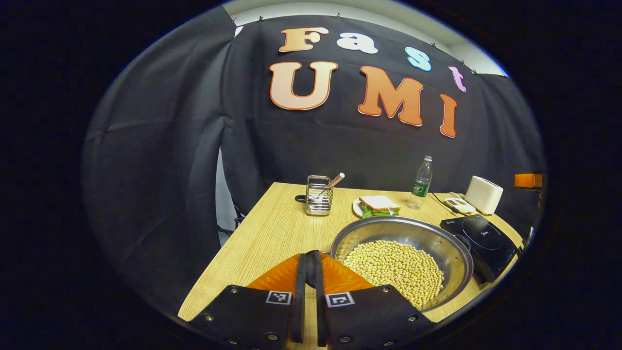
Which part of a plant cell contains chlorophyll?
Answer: The chloroplast
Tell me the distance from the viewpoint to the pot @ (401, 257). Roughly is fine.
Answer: 24cm
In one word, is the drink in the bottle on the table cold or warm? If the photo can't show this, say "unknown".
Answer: Unknown
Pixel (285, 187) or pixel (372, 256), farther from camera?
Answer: Pixel (285, 187)
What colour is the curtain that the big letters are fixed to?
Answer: Black
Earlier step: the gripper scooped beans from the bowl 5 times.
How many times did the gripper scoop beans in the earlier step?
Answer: The gripper scooped beans 5 times.
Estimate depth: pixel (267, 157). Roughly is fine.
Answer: 75cm
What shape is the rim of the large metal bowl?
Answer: Round
